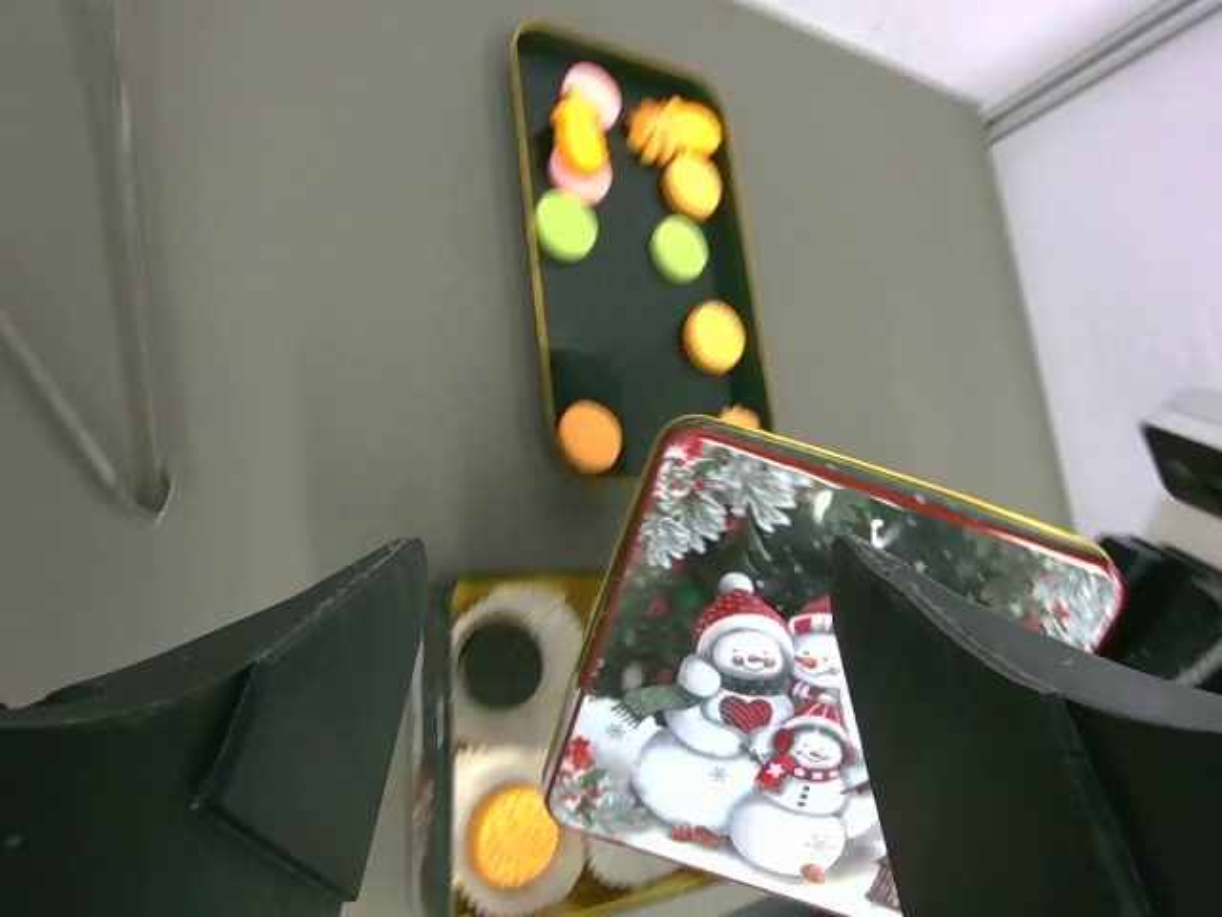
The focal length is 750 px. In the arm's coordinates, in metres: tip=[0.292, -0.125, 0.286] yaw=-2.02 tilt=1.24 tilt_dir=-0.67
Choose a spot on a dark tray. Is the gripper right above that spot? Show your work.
Dark tray: at (608, 314)
Where the gripper would land: (336, 634)
Offset right in the image ≈ 0.148 m
Offset up in the image ≈ 0.215 m
Image right, in the arm's axes = (cos(yaw), sin(yaw)) = (cos(-2.02), sin(-2.02)) = (-0.434, -0.901)
Image up, in the arm's axes = (-sin(yaw), cos(yaw)) = (0.901, -0.434)
Move = offset right * image right + offset up * image up = 0.148 * (-0.434, -0.901) + 0.215 * (0.901, -0.434) = (0.129, -0.227) m
Goal = tip + move = (0.292, -0.125) + (0.129, -0.227) = (0.421, -0.352) m
Distance to move = sqrt(0.129^2 + (-0.227)^2) = 0.261 m
Lined up (within 0.02 m)? 0.261 >= 0.02, so no
